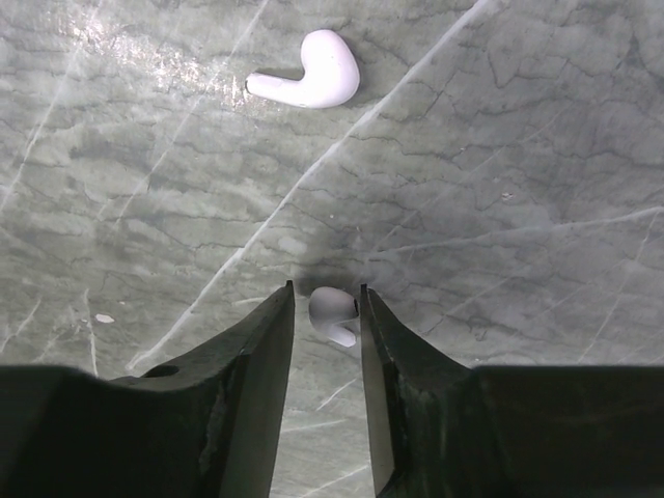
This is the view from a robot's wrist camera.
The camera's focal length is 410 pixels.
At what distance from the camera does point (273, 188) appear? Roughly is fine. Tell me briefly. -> In camera coordinates, point (273, 188) has a depth of 135 millimeters.
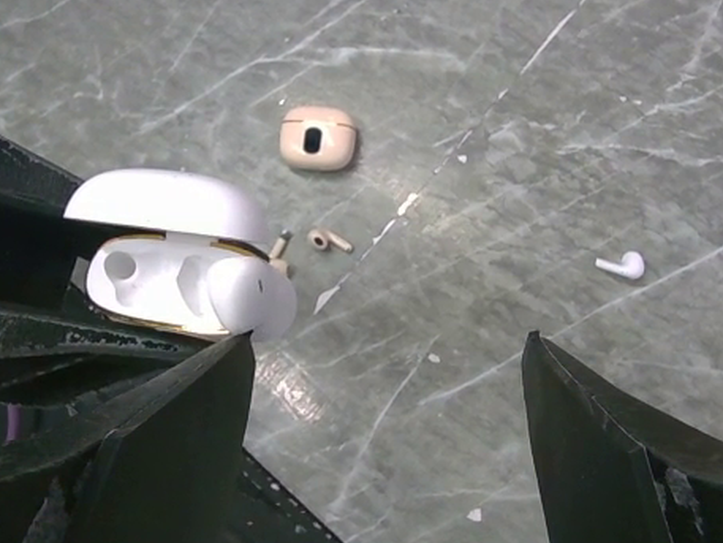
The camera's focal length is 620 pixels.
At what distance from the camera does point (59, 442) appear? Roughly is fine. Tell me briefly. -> In camera coordinates, point (59, 442) has a depth of 86 millimeters.
